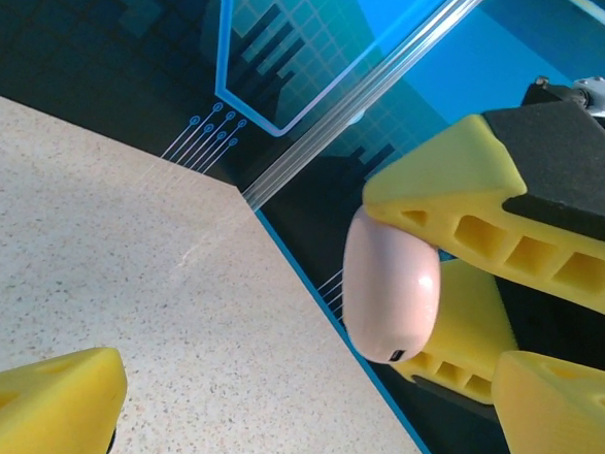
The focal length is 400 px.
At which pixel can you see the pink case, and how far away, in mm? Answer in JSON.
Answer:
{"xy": [390, 286], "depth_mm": 101}

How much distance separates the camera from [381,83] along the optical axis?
2.668 ft

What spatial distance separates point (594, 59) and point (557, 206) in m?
0.804

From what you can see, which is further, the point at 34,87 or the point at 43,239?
the point at 34,87

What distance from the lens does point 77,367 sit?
8.0cm

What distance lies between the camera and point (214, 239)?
0.609 m

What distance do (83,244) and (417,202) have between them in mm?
368

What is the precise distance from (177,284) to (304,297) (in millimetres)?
319

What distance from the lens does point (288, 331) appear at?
58.7cm

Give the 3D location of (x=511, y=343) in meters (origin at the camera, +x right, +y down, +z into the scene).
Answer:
(0.073, 0.040, 0.139)

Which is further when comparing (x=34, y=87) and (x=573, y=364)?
(x=34, y=87)

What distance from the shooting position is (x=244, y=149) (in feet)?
2.557

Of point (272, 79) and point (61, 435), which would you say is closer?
point (61, 435)

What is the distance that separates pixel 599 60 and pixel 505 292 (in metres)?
0.747

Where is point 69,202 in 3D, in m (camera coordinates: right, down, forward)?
(-0.236, -0.025, 0.404)

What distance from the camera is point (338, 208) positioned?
2.764ft

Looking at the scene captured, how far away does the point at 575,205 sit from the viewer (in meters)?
0.080

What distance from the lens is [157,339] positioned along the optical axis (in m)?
0.367
